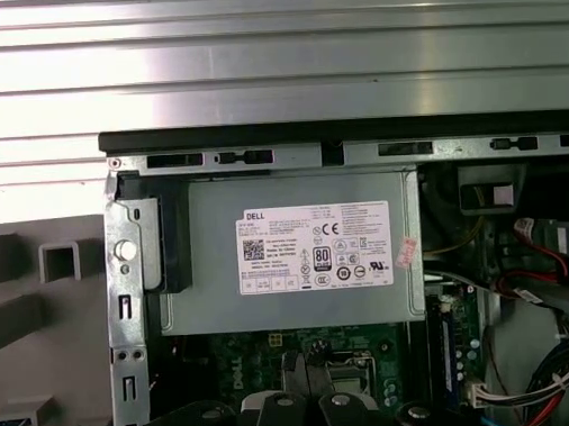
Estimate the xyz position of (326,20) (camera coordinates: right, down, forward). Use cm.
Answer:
(3.7, -16.8, 38.1)

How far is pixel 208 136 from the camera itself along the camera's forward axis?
21.1 centimetres

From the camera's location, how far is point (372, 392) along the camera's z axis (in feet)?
1.20

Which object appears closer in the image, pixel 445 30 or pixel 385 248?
pixel 385 248

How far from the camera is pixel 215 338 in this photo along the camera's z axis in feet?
1.19

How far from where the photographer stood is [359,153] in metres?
0.21

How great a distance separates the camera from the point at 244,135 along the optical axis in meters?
0.21

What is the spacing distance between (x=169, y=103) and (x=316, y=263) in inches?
8.85

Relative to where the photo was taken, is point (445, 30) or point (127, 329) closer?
point (127, 329)

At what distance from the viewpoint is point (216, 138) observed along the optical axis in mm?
211

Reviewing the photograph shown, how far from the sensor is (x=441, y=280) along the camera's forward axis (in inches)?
14.52

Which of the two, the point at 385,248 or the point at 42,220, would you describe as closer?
the point at 385,248

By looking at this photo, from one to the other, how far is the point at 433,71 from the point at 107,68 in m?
0.28

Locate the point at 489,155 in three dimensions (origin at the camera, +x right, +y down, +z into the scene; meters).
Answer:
(0.101, -0.028, 0.218)

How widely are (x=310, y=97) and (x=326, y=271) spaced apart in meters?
0.20

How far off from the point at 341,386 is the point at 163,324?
0.19 m

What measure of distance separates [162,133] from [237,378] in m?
0.23

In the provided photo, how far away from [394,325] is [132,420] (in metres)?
0.23

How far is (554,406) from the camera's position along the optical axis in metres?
0.32

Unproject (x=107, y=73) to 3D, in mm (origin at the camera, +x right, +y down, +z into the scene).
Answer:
(-153, -120, 375)

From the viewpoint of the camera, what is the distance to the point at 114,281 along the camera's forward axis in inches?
8.18
